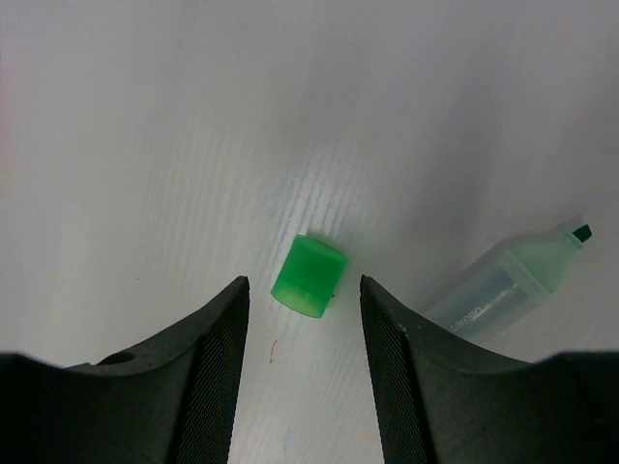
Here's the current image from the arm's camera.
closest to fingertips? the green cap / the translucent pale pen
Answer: green cap
